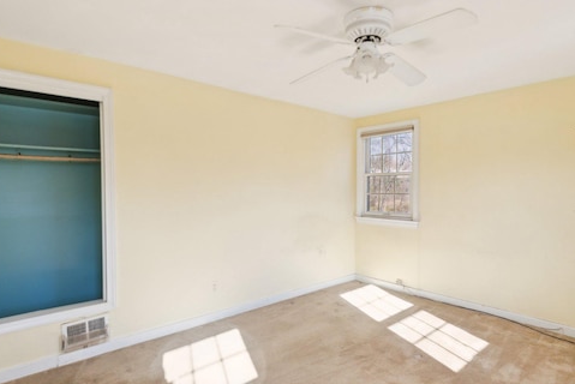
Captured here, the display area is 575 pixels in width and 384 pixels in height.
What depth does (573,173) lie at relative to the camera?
2.71 metres

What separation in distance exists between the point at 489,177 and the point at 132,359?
3.82 m

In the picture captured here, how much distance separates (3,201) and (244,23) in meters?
2.50

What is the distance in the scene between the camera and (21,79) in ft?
7.93

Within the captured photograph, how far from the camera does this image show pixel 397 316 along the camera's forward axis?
10.8 feet

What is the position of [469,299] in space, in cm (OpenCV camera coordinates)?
(209, 123, 341)

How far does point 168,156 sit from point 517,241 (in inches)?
141

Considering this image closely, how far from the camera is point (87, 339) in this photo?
262cm

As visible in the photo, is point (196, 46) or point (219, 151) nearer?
point (196, 46)

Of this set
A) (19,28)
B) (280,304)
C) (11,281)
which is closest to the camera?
(19,28)

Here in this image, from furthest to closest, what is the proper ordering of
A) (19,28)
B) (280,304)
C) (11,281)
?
(280,304) → (11,281) → (19,28)

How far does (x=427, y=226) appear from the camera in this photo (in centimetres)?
380

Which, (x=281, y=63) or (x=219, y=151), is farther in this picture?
(x=219, y=151)

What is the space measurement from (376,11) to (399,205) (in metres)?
2.90

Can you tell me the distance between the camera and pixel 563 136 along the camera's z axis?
109 inches

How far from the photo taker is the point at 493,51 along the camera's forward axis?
2298 mm

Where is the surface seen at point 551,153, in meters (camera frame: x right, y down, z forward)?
(2.53, -0.37, 2.83)

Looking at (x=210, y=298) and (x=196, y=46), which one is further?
(x=210, y=298)

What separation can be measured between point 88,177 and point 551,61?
420 centimetres

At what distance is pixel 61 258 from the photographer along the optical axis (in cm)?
302

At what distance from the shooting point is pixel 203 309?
3.24m

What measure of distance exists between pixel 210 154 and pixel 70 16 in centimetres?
151

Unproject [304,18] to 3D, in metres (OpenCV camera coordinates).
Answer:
(0.11, -1.07, 1.97)
